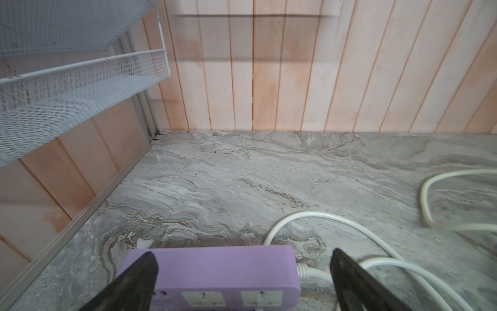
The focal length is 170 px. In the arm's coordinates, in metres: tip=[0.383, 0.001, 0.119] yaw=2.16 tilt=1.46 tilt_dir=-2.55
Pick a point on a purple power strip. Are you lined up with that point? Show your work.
Purple power strip: pixel (233, 277)
Where the gripper would land, going straight down: below the image
Gap right in the image: about -0.010 m
Gap up in the image: about 0.019 m
Image right, in the arm's axes = (cos(yaw), sin(yaw)) = (cos(2.16), sin(2.16)) = (-0.556, 0.831)
Image up, in the arm's axes = (-sin(yaw), cos(yaw)) = (-0.831, -0.556)
Move = gap right * image right + gap up * image up = -0.010 * (-0.556, 0.831) + 0.019 * (-0.831, -0.556) = (-0.010, -0.019) m
New position = tip + move = (0.383, 0.001) + (-0.010, -0.019) = (0.373, -0.018) m
Distance to move = sqrt((-0.010)^2 + (-0.019)^2) = 0.021 m
Lined up (within 0.02 m)? 0.021 >= 0.02, so no
